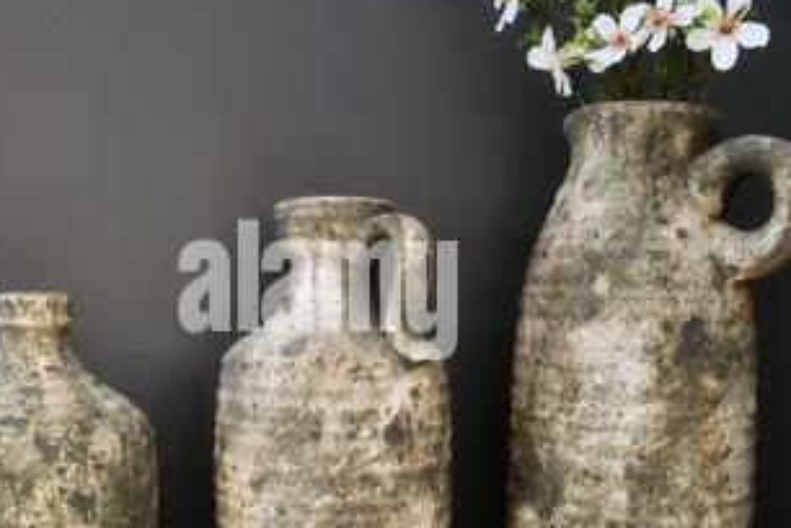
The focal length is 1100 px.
Q1. How long would a straight line from the jug mouth located at 642,120 to the small ceramic bottle located at 334,430 be?
A1. The segment joining the jug mouth located at 642,120 and the small ceramic bottle located at 334,430 has a length of 25.2 cm.

Q2. Determine whether the jug mouth located at 642,120 is positioned at a distance of less than 30 cm from the camera. Return a boolean.
A2. false

Q3. Estimate the distance from the camera to the jug handle located at 407,278.
A3. The jug handle located at 407,278 is at a depth of 62.4 cm.

Q4. Could you estimate how far the tall ceramic jug located at 644,358 is from the camera?
A4. The tall ceramic jug located at 644,358 appears at a camera distance of 60.9 cm.

Q5. Depth to the small ceramic bottle located at 334,430, please.
A5. The z-distance from the camera to the small ceramic bottle located at 334,430 is 61.0 cm.

